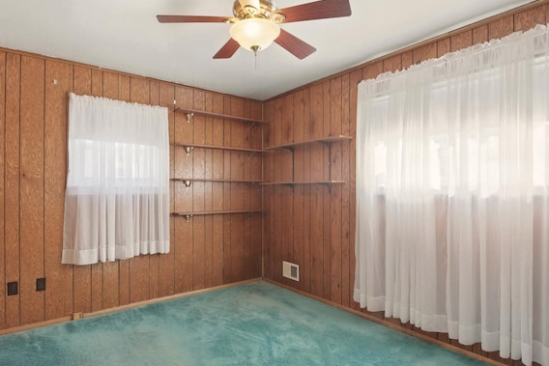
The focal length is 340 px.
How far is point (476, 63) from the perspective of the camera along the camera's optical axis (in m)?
2.44

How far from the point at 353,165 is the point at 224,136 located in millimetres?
1748

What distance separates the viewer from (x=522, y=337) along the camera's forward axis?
212 centimetres

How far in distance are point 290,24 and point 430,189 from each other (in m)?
1.66

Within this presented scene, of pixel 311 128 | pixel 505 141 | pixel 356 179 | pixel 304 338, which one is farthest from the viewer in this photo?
pixel 311 128

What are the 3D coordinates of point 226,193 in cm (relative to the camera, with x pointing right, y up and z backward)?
(-62, -14, -435)

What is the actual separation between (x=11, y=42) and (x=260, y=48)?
7.61ft

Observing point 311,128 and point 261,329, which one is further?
point 311,128

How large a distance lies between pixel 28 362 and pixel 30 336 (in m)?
0.52

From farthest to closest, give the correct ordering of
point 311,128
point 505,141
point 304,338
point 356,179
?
point 311,128 → point 356,179 → point 304,338 → point 505,141

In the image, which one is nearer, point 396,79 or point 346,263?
point 396,79

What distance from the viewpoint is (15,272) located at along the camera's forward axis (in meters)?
2.94

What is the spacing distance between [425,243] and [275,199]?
216 centimetres

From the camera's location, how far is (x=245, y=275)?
4465 mm

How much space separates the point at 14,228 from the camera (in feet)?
9.67

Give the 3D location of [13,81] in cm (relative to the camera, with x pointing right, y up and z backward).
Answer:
(-230, 89, -297)

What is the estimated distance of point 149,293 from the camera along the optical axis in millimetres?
3678

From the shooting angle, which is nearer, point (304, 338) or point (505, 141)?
point (505, 141)

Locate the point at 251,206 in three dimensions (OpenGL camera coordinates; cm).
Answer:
(-31, -32, -458)

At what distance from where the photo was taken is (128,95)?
357cm

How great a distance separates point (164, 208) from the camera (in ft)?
12.1

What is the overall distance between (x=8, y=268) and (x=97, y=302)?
2.72ft

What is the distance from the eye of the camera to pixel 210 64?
10.9ft
